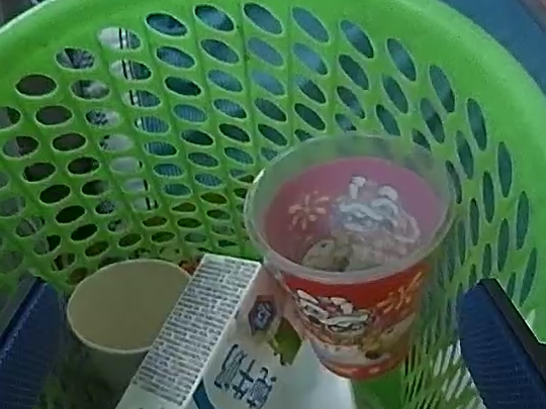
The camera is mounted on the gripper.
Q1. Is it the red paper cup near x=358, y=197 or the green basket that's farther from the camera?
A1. the green basket

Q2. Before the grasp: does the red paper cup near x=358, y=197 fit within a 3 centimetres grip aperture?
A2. no

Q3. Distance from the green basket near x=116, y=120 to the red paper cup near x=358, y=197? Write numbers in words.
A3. thirteen centimetres

